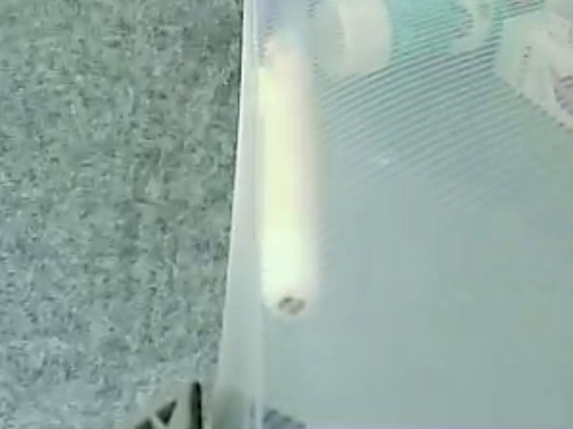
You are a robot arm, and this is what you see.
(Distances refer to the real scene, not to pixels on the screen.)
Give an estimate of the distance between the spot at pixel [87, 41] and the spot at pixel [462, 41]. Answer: 11.9 centimetres.
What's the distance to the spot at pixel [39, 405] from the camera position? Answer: 26.2 centimetres.
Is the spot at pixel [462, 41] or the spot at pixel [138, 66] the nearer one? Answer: The spot at pixel [462, 41].
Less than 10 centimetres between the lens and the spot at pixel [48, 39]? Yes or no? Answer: No.
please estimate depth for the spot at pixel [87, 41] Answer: 26.6 centimetres.
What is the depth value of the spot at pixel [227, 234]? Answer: 26.3 centimetres.
